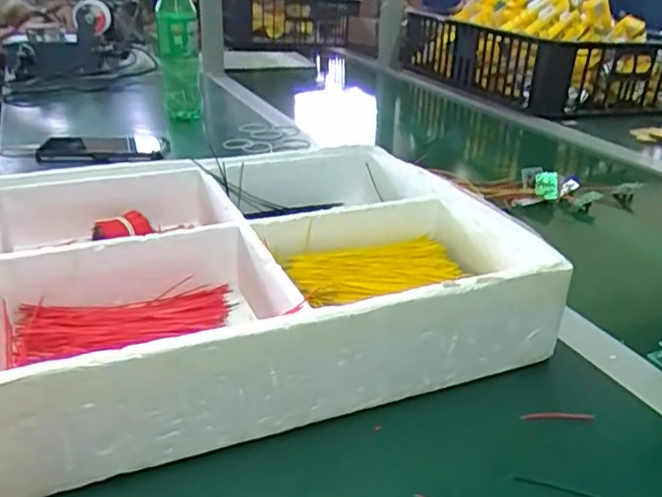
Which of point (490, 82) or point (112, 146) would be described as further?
point (490, 82)

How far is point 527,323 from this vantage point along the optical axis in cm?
42.4

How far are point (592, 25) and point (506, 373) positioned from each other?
39.72 inches

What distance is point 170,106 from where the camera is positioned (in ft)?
3.588

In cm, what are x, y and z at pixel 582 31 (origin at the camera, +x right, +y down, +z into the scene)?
(48.5, -41.8, 123.5)

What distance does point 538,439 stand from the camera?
389 mm

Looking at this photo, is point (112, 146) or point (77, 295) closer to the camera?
point (77, 295)

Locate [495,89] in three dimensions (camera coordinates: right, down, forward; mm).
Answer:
(323, -311, 1256)

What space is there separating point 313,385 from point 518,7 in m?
1.186

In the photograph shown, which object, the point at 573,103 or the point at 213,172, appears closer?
the point at 213,172

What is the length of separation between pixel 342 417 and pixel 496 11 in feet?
3.846

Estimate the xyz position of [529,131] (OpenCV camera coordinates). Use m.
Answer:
(0.369, -0.216, 1.181)

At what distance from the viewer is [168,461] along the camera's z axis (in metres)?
0.360

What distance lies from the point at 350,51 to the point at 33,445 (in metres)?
1.748

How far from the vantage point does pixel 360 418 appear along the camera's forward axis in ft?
1.307

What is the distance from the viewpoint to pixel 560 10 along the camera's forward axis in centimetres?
124.9

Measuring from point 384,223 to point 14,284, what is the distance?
0.926 ft

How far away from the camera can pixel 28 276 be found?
0.444m

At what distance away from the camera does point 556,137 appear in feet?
3.802

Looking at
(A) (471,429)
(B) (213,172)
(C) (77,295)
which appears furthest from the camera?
(B) (213,172)

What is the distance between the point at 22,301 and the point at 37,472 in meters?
0.156

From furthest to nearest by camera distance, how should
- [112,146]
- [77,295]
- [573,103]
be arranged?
[573,103], [112,146], [77,295]

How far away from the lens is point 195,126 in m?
1.129
